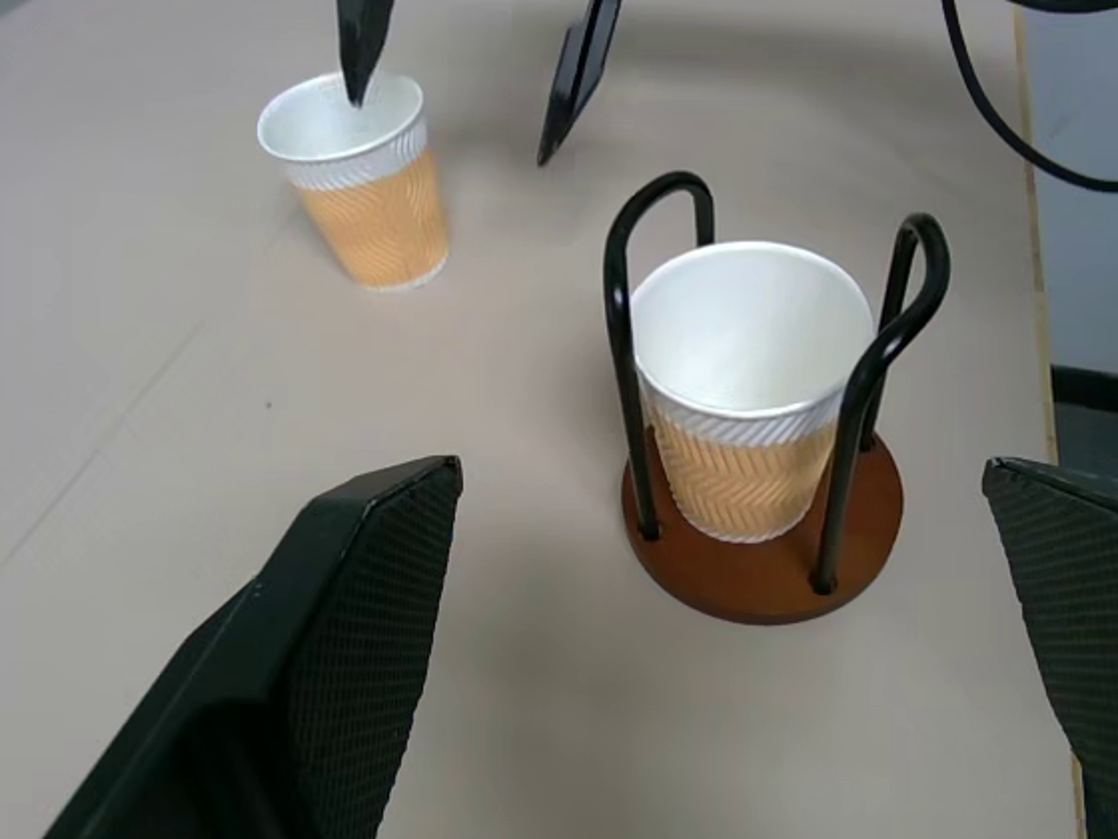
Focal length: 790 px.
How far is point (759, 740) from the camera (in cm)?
25.0
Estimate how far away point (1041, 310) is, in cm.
35.0
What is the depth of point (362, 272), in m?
0.39
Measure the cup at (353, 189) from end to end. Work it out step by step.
True size ≈ 9.8 cm
Opposite edges: (332, 74), (372, 286)
Apparent size = sqrt((372 - 332)^2 + (286 - 74)^2) = 216 px
